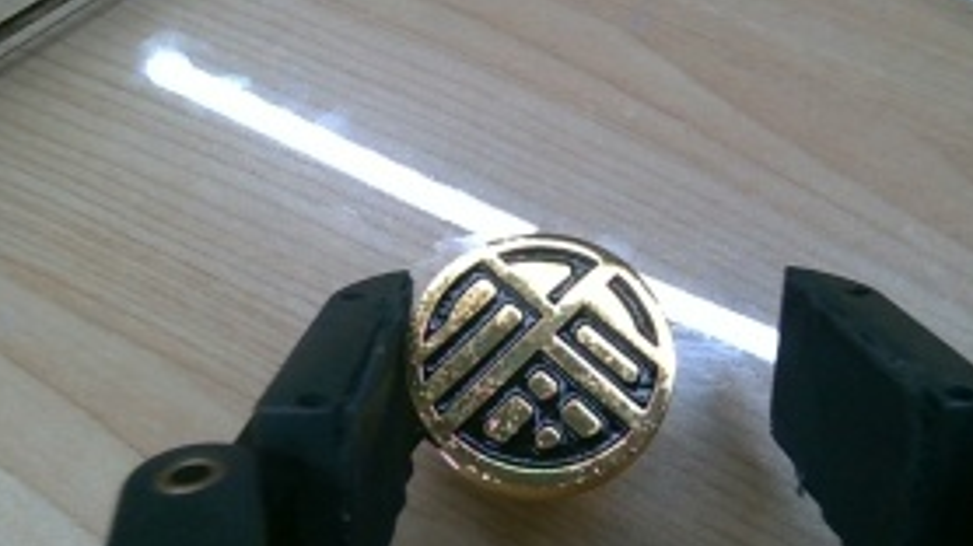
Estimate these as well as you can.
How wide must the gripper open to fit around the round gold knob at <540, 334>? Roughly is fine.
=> 3cm
